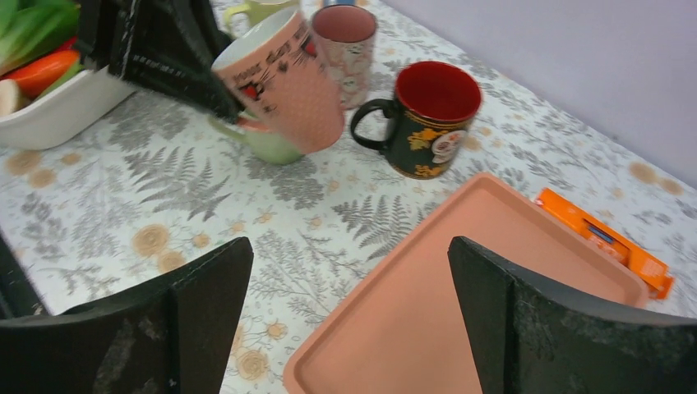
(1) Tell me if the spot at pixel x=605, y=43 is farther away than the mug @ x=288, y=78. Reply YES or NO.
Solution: YES
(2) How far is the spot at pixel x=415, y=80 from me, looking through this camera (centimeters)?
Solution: Approximately 44.4 centimeters.
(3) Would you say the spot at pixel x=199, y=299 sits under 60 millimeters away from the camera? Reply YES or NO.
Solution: NO
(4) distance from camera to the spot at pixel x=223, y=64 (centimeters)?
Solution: Roughly 22.5 centimeters from the viewpoint.
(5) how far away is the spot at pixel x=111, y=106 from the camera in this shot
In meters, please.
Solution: Somewhere near 0.497 meters.
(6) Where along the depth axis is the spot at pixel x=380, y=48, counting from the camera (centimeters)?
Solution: The depth is 62.8 centimeters.
